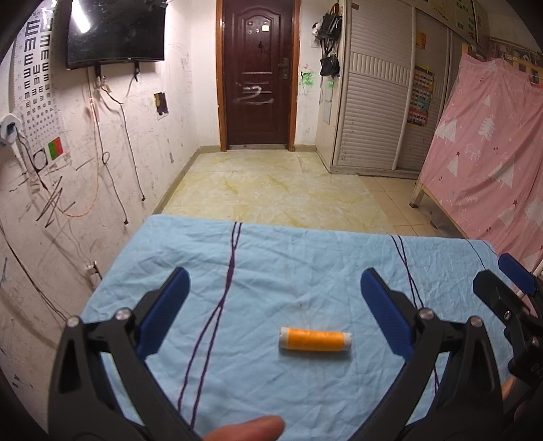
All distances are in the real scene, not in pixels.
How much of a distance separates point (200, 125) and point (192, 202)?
1.180m

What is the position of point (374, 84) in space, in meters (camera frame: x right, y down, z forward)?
(0.907, -1.181, 1.480)

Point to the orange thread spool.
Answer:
(315,339)

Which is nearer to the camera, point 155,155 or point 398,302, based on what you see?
point 398,302

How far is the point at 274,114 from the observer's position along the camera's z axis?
2.265 meters

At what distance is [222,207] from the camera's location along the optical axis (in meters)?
1.554

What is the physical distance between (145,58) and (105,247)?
1138 millimetres

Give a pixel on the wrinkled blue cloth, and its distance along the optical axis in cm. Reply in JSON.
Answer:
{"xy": [288, 258], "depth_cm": 21.9}

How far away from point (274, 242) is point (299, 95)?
2332mm

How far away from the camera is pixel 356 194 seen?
1758 mm

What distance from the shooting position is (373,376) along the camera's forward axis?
0.117 meters

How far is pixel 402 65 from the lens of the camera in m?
1.322

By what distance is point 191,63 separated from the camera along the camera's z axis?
1.740 m

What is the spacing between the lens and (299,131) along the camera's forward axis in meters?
2.394

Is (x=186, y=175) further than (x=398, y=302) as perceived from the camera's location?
Yes

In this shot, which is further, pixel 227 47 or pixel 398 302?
pixel 227 47

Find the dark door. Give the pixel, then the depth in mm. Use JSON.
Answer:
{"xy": [260, 68], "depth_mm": 1913}

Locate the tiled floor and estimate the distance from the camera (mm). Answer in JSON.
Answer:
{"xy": [272, 183], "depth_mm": 1850}

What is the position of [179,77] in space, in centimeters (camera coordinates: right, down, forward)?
(-92.0, -132.0, 154.8)

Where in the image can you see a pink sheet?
(489, 142)

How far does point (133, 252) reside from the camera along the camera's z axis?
0.675 ft

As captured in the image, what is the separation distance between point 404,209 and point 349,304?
1.800m
